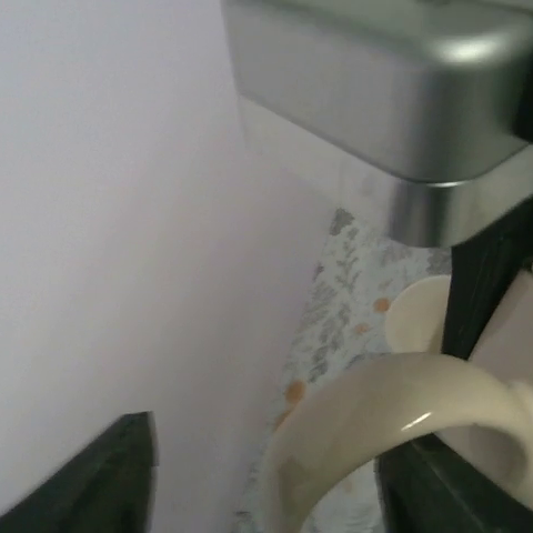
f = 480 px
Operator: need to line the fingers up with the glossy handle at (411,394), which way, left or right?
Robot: Right
